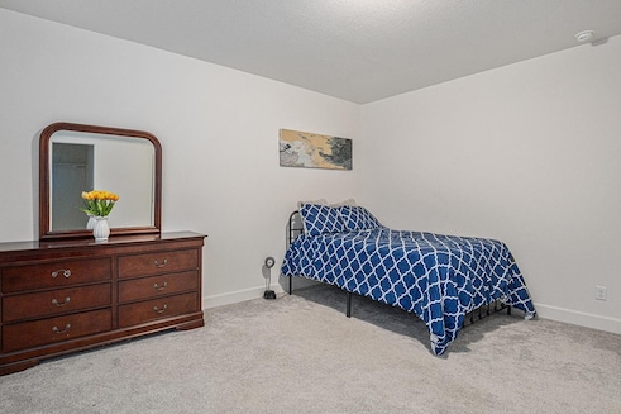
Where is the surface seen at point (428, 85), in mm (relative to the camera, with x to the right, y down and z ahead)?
(1450, -1516, 4293)

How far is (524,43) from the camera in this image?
3.15 m

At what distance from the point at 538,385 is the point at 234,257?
277 cm

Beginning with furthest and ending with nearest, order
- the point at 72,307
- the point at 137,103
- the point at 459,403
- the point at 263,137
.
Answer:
the point at 263,137 > the point at 137,103 > the point at 72,307 > the point at 459,403

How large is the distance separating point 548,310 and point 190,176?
3733mm

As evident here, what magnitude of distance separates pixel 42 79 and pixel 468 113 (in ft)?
13.7

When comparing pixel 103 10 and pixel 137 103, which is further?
pixel 137 103

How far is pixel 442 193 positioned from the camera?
4.24 m

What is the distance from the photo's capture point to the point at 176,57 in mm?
3246

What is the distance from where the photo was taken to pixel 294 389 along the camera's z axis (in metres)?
2.03

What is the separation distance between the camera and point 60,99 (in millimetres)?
2623

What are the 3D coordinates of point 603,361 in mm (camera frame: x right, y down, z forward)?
(2024, 1068, 2483)

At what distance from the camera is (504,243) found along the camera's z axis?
3653 millimetres

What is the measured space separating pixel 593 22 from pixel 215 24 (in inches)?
118

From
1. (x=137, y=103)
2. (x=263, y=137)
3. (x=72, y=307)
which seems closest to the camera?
(x=72, y=307)

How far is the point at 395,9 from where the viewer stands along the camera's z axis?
252 cm

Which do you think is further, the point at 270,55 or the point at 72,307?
the point at 270,55

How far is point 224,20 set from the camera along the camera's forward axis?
8.63 feet

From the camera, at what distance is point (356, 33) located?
2.89 meters

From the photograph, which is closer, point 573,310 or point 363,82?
point 573,310

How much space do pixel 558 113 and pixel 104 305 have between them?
14.1 ft

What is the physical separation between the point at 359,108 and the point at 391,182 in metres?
1.27

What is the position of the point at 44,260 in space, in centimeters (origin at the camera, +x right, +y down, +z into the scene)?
(-179, 36, 217)
